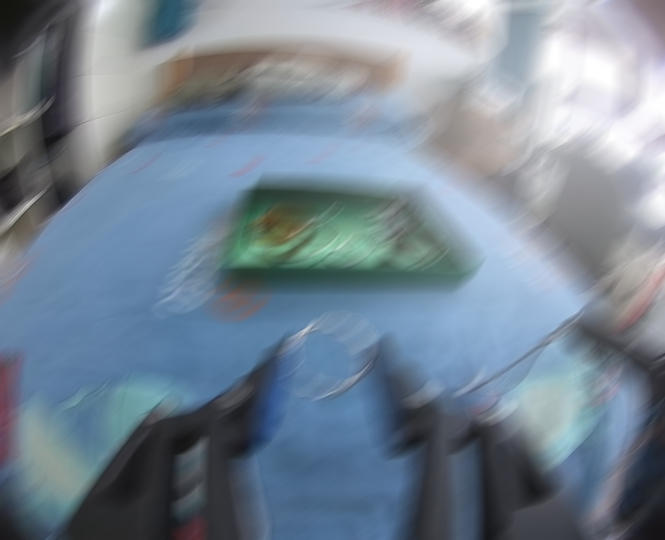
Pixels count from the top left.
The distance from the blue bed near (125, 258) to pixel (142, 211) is 14.5 cm.
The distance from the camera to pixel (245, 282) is 25.9 cm.
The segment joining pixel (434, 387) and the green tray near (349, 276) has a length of 14.3 cm.
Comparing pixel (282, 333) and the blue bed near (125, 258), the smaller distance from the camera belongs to pixel (282, 333).
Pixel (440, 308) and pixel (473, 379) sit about 9.2 cm from each other.
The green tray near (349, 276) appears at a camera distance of 27.3 cm.
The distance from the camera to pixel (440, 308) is 27.1 cm.
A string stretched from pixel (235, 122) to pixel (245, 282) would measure 110.1 cm.
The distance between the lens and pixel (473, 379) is 20.7 cm.
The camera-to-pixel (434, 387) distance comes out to 19.9 cm.
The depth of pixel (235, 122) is 98.4 cm.
